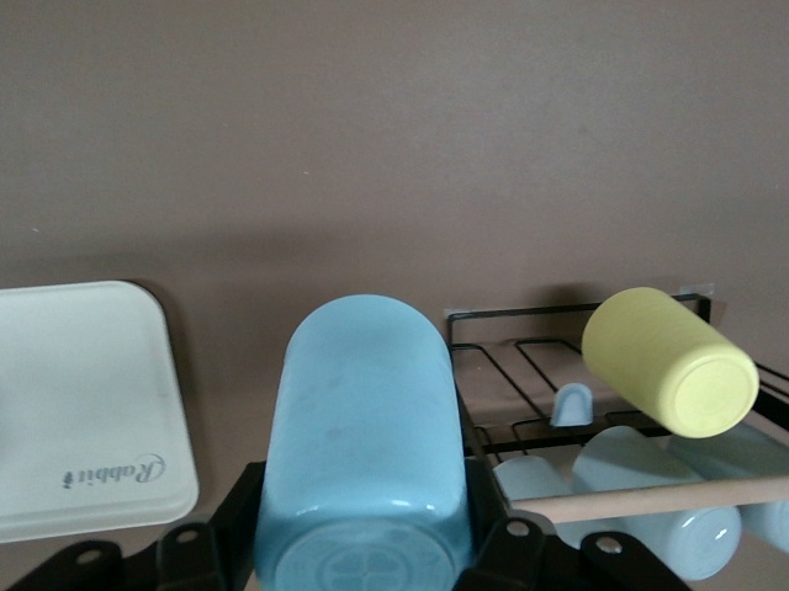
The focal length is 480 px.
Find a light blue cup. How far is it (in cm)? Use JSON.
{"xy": [365, 510], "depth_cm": 11.7}
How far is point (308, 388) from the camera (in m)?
0.154
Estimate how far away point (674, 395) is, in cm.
26.0
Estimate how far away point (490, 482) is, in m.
0.139
